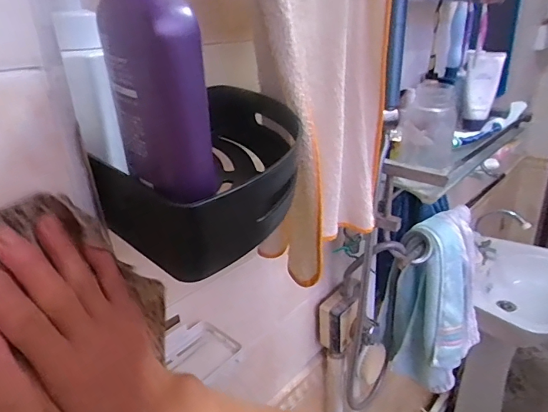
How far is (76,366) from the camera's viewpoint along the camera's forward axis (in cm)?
25.9

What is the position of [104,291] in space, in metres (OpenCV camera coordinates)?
(-0.116, 0.059, 0.291)

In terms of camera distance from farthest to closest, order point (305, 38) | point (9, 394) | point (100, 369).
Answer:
point (305, 38), point (100, 369), point (9, 394)

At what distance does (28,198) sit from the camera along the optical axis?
247 millimetres

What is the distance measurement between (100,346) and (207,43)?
39.0cm

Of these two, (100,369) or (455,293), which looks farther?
(455,293)

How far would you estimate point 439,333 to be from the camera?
78.6cm

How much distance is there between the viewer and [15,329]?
23.7 centimetres

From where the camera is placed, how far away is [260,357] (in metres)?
0.704

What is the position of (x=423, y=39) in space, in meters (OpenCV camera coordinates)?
(0.270, -0.301, 0.769)

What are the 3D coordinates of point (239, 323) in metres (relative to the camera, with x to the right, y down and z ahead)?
(-0.053, 0.179, 0.648)

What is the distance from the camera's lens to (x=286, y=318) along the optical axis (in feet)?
2.377

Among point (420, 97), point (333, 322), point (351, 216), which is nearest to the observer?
point (351, 216)

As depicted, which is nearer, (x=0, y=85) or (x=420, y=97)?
(x=0, y=85)

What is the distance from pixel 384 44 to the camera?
49.3 cm

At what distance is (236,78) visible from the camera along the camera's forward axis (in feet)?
1.768

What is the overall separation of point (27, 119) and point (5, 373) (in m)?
0.144

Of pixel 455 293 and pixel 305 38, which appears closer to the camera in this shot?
pixel 305 38

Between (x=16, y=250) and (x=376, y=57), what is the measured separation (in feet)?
1.385

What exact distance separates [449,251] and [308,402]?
391 millimetres

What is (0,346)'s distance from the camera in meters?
0.235

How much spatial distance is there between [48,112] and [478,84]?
2.750 feet

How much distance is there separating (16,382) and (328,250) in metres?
0.607
